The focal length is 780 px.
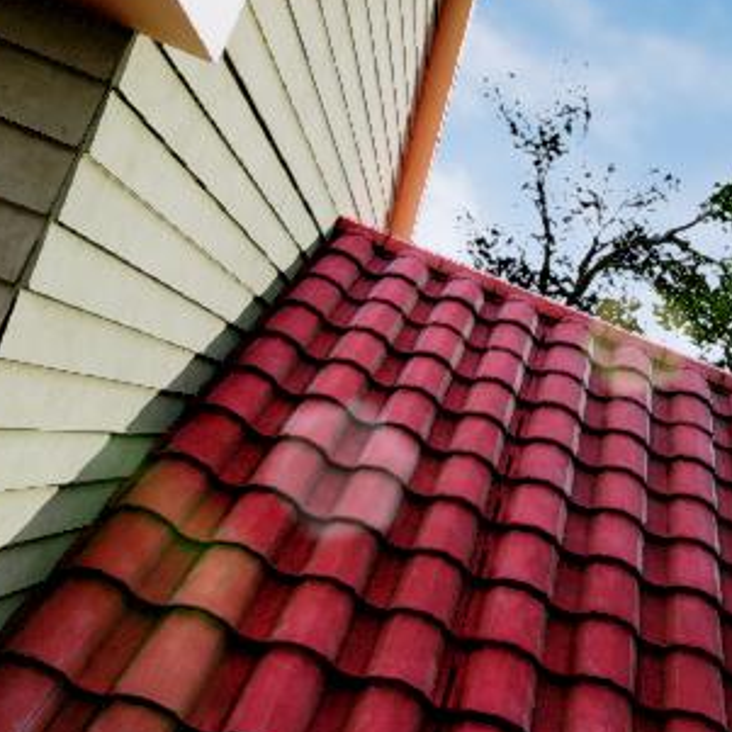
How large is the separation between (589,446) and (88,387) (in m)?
3.38

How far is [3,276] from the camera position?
2864mm

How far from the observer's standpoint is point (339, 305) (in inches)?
239

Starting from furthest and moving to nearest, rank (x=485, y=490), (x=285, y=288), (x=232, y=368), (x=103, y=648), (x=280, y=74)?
(x=285, y=288), (x=232, y=368), (x=485, y=490), (x=280, y=74), (x=103, y=648)

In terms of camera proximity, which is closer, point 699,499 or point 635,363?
point 699,499

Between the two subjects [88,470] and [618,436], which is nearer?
[88,470]

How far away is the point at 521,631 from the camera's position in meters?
4.08

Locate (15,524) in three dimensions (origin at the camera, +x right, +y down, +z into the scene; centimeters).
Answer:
(-138, 66, 348)

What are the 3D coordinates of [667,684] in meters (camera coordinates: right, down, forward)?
(1.69, 1.79, 4.06)

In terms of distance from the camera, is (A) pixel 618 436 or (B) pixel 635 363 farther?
(B) pixel 635 363

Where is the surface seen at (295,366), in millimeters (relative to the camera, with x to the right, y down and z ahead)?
(-430, 12, 5450)

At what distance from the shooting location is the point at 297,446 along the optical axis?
4805 millimetres

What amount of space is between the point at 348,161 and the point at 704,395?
11.4ft

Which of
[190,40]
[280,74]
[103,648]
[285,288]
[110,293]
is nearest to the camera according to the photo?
[190,40]

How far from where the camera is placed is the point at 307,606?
157 inches

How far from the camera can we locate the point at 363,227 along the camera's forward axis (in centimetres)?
687

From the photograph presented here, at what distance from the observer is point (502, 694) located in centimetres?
378

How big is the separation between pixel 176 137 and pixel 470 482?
259cm

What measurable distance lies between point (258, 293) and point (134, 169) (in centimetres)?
223

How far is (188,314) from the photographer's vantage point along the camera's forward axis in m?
4.42

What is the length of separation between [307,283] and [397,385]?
117 centimetres

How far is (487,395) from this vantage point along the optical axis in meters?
5.52

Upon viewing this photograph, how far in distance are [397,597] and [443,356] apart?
2077mm
